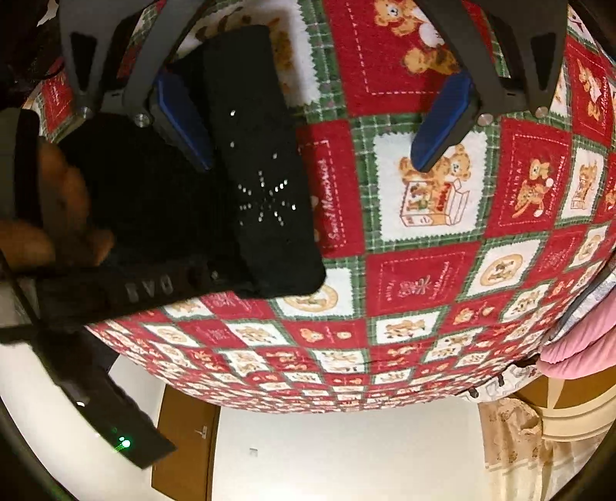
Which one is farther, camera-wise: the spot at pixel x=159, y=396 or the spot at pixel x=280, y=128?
The spot at pixel x=159, y=396
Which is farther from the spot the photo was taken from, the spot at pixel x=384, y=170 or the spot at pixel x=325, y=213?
The spot at pixel x=325, y=213
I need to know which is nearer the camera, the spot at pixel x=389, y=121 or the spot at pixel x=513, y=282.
The spot at pixel x=389, y=121
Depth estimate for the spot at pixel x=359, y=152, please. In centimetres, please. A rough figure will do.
About 12 cm
